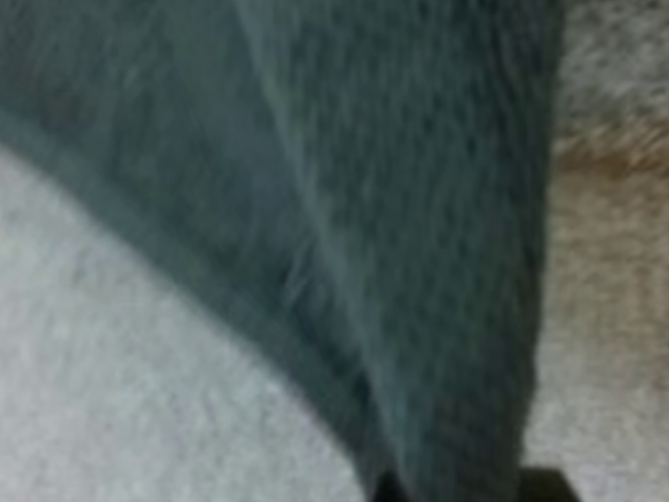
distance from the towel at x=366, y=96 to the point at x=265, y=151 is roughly 0.06 meters
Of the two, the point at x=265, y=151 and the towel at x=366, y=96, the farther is the point at x=265, y=151.
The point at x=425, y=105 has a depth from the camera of 0.09 meters.
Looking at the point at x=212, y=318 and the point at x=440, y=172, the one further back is the point at x=212, y=318.
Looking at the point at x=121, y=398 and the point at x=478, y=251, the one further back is the point at x=121, y=398.
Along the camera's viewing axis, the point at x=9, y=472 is 0.25 meters out.
